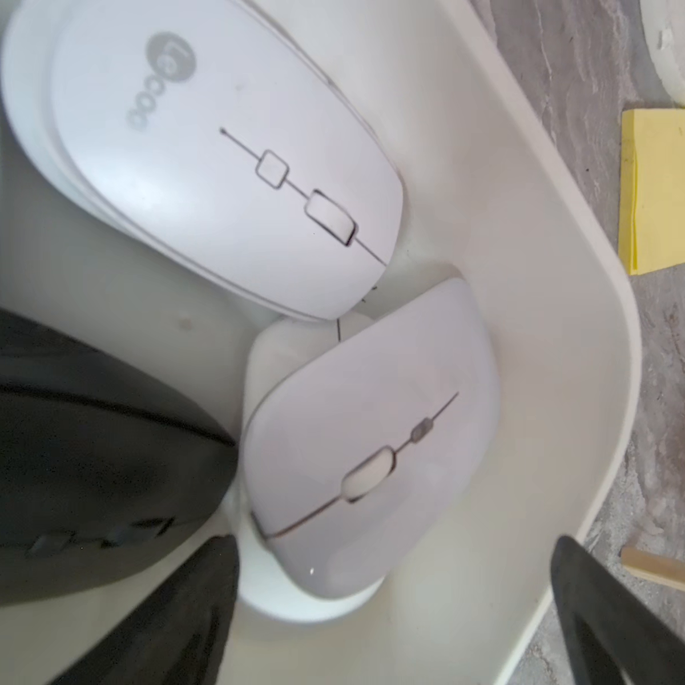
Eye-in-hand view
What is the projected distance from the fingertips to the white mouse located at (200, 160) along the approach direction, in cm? About 3.4 centimeters.
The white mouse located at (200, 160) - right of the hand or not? No.
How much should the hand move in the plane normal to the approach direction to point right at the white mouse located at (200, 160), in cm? Left 4.6 centimeters, then up 8.2 centimeters.
